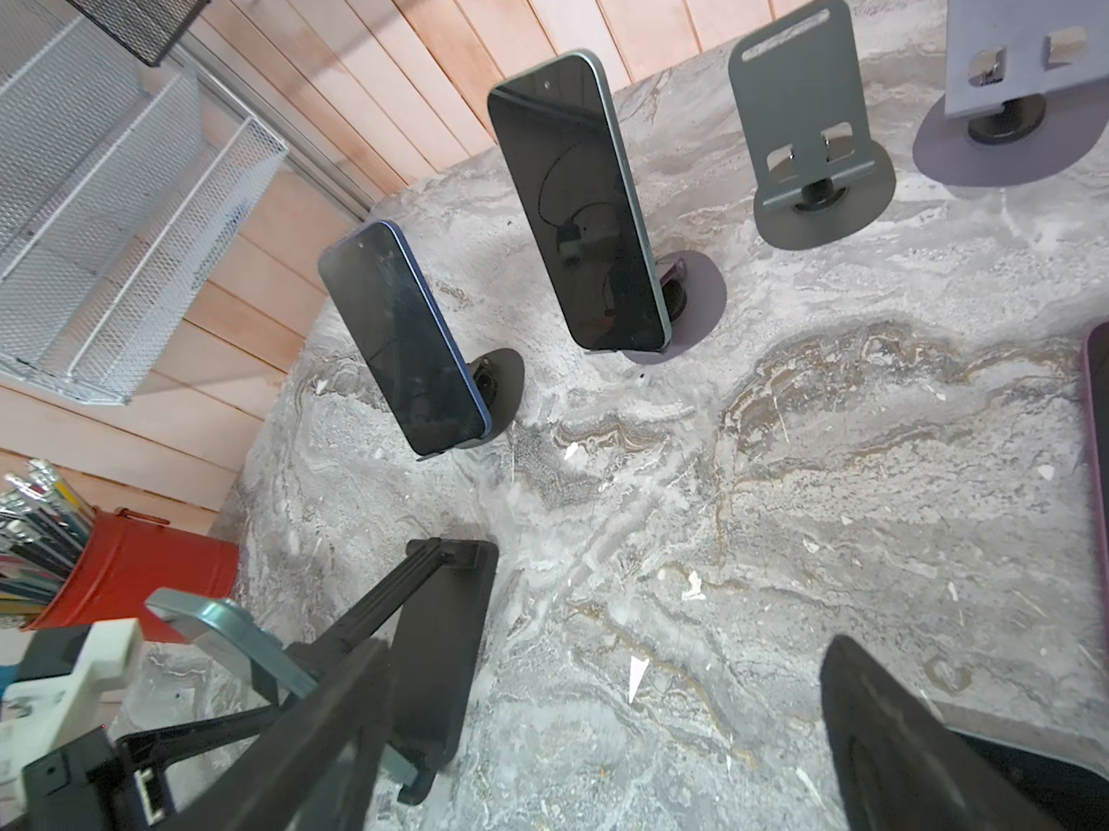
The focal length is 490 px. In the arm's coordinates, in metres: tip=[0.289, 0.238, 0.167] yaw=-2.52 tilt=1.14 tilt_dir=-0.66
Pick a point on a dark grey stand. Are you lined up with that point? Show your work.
Dark grey stand: at (825, 176)
Spot straight below the gripper: (806, 707)
Error right in the picture ≈ 0.070 m
Error up in the picture ≈ 0.232 m
Picture right, in the arm's axes = (cos(yaw), sin(yaw)) = (cos(-2.52), sin(-2.52)) = (-0.813, -0.582)
Picture up, in the arm's axes = (-sin(yaw), cos(yaw)) = (0.582, -0.813)
Move = error right · picture right + error up · picture up = 0.070 · (-0.813, -0.582) + 0.232 · (0.582, -0.813) = (0.078, -0.229) m
Target = tip + move = (0.289, 0.238) + (0.078, -0.229) = (0.367, 0.009) m
Distance to move = √(0.078² + (-0.229)²) = 0.242 m
Lined up (within 0.02 m)? 0.242 ≥ 0.02, so no
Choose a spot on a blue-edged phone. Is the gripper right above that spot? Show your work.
Blue-edged phone: at (369, 270)
Spot straight below the gripper: (806, 707)
Error right in the picture ≈ -0.199 m
Error up in the picture ≈ 0.226 m
Picture right, in the arm's axes = (cos(yaw), sin(yaw)) = (cos(-2.52), sin(-2.52)) = (-0.813, -0.582)
Picture up, in the arm's axes = (-sin(yaw), cos(yaw)) = (0.582, -0.813)
Move = error right · picture right + error up · picture up = -0.199 · (-0.813, -0.582) + 0.226 · (0.582, -0.813) = (0.293, -0.068) m
Target = tip + move = (0.289, 0.238) + (0.293, -0.068) = (0.582, 0.170) m
Distance to move = √(0.293² + (-0.068)²) = 0.301 m
Lined up (within 0.02 m)? 0.301 ≥ 0.02, so no
